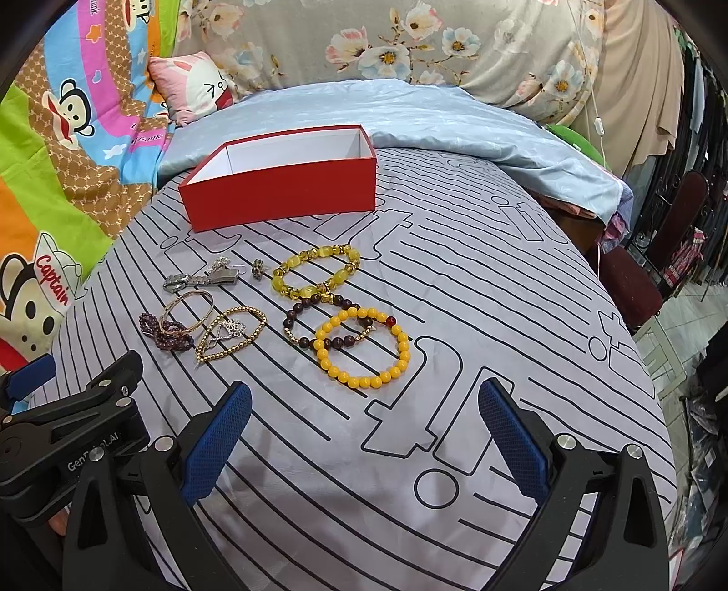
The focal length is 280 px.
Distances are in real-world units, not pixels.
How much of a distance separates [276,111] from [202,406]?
79.8 centimetres

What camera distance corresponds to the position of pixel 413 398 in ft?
0.563

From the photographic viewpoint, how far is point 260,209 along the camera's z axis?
29.1cm

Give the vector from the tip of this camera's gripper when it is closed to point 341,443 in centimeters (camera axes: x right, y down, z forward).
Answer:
(-1.5, 4.4, 2.3)

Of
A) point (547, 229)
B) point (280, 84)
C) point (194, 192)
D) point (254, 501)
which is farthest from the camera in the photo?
point (280, 84)

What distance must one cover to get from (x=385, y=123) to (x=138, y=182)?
530mm

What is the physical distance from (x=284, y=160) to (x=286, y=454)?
1.411ft

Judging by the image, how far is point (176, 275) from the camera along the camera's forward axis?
243mm

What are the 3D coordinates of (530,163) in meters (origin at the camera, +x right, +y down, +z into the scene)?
(0.347, -0.299, 0.463)

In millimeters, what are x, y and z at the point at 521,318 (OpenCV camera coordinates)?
(131, 11, 212)

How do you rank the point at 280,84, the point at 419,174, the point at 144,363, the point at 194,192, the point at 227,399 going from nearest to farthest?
the point at 227,399 < the point at 144,363 < the point at 194,192 < the point at 419,174 < the point at 280,84

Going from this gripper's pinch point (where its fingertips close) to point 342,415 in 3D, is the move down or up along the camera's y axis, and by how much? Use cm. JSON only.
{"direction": "down", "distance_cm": 3.1}

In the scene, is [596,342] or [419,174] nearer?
[596,342]

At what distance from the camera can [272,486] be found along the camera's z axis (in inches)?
5.19

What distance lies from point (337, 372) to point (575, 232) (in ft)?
2.315

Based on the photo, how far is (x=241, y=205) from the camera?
0.282 m

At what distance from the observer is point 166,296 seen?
231mm

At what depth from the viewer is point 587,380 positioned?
17.1 cm

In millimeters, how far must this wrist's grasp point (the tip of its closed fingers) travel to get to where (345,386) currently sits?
53

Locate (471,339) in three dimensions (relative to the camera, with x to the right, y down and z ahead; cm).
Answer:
(7.9, 2.5, 20.1)

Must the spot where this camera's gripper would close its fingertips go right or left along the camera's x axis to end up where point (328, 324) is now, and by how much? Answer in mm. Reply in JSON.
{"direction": "left", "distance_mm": 27}

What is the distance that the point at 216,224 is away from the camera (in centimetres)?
29.5

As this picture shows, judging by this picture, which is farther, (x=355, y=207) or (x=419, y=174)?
(x=419, y=174)

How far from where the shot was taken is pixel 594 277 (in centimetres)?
24.9

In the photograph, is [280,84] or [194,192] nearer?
[194,192]

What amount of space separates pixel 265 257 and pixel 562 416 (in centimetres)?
29.1

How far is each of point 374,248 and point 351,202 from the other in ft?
0.233
